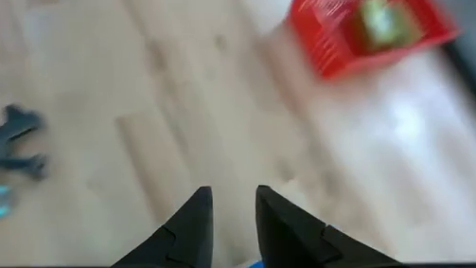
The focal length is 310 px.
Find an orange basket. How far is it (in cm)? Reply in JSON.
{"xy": [325, 21], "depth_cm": 28.5}
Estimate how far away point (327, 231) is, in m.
0.07
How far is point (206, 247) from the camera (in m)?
0.08
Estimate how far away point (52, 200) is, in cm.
23.7
